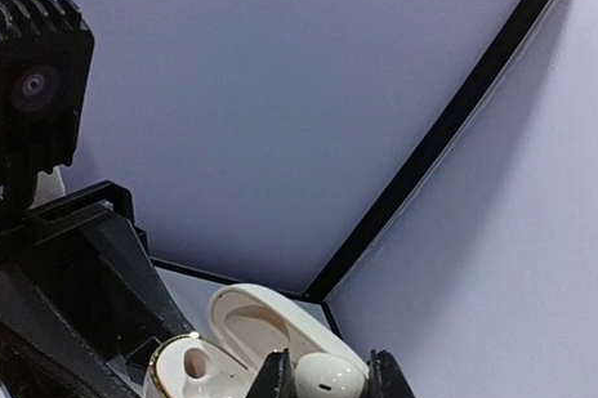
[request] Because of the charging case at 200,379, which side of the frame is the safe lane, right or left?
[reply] Right.
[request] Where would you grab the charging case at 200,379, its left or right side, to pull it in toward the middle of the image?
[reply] Right.
